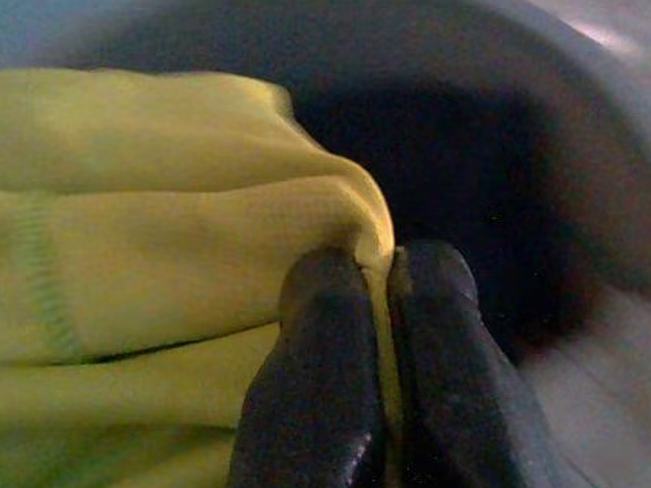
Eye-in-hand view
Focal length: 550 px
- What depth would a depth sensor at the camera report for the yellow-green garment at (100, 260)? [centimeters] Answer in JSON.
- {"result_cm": 9.5}
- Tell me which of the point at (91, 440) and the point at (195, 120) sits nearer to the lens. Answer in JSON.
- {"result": "point at (91, 440)"}
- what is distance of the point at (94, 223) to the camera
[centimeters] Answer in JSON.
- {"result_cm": 9.8}
